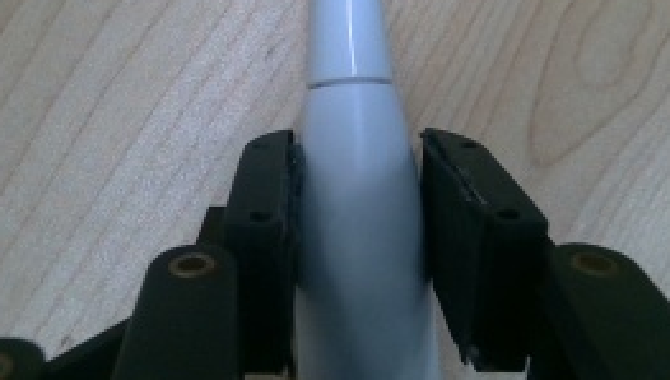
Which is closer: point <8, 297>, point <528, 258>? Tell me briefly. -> It looks like point <528, 258> is nearer.
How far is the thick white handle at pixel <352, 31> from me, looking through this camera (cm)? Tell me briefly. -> 9 cm from the camera.
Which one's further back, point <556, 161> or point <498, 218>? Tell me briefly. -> Point <556, 161>.
